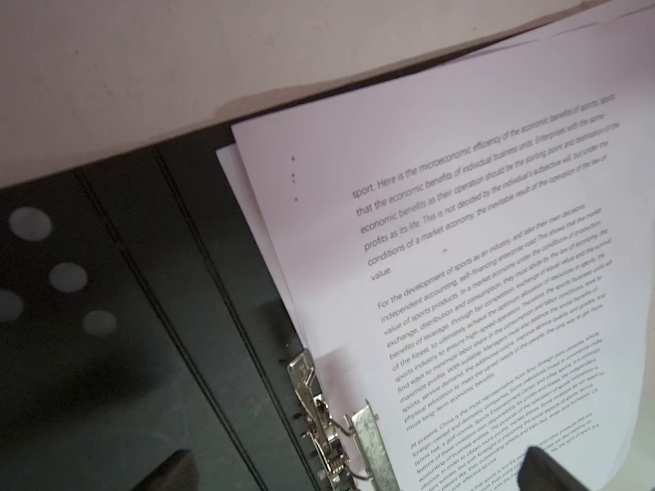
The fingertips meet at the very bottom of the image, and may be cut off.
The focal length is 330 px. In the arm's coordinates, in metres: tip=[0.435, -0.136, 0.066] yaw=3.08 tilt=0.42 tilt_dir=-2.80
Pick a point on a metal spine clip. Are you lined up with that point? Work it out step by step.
Metal spine clip: at (325, 430)
Where the gripper would land: (304, 383)
Offset right in the image ≈ 0.009 m
Offset up in the image ≈ -0.026 m
Image right, in the arm's axes = (cos(yaw), sin(yaw)) = (cos(3.08), sin(3.08)) = (-0.998, 0.062)
Image up, in the arm's axes = (-sin(yaw), cos(yaw)) = (-0.062, -0.998)
Move = offset right × image right + offset up × image up = 0.009 × (-0.998, 0.062) + (-0.026) × (-0.062, -0.998) = (-0.007, 0.027) m
Goal = tip + move = (0.435, -0.136) + (-0.007, 0.027) = (0.428, -0.109) m
Length of the move = √((-0.007)² + 0.027²) = 0.028 m
Lined up (within 0.02 m)? 0.028 ≥ 0.02, so no
